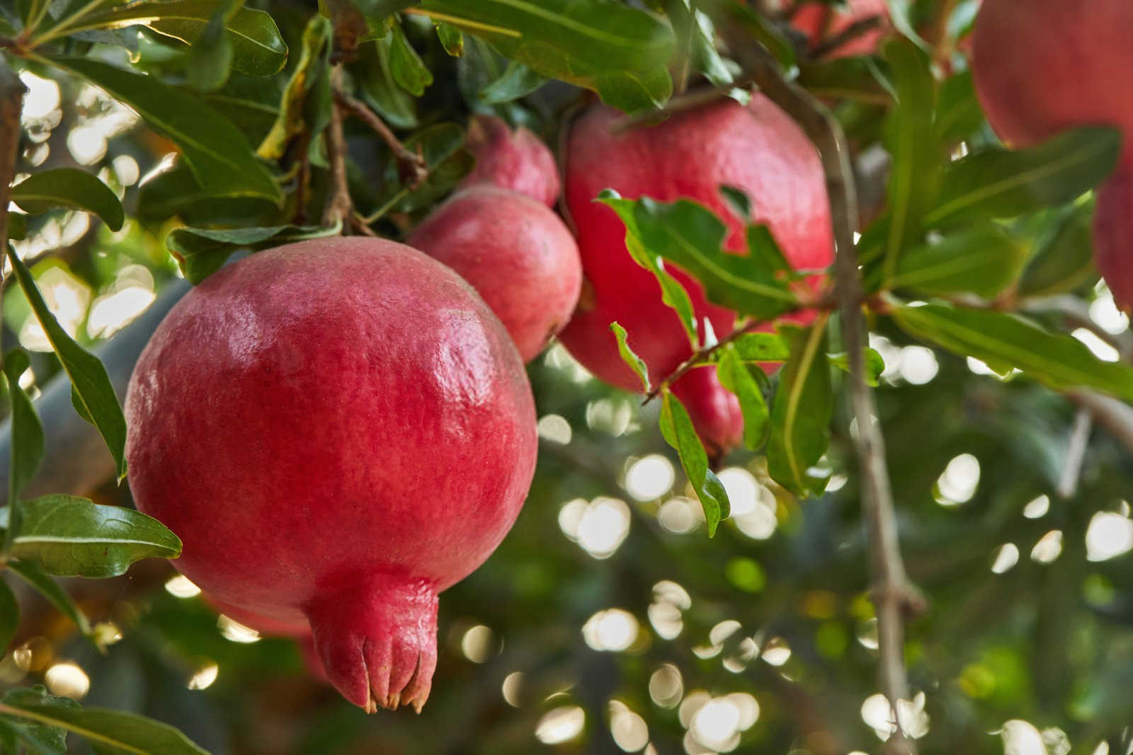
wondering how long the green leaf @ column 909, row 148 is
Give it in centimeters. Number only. 5.2
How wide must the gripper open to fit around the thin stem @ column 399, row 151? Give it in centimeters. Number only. 0.3
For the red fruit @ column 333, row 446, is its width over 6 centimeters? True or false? True
